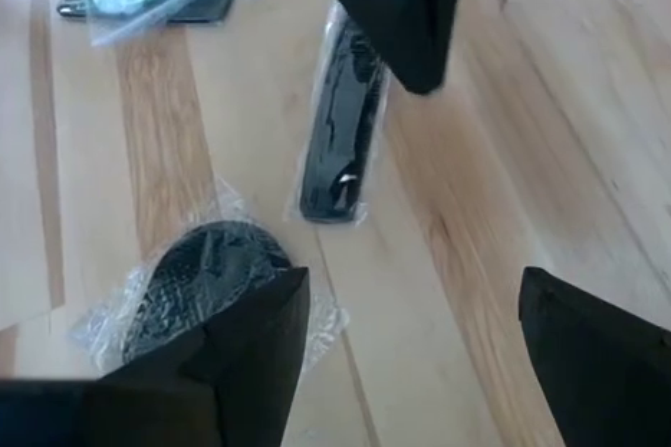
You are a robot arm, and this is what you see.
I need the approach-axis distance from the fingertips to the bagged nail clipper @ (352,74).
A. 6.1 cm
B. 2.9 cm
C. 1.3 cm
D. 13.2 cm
D

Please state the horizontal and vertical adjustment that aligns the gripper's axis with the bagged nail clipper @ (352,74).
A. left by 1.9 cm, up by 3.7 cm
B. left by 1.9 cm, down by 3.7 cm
A

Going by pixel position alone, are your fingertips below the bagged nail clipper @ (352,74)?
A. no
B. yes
B

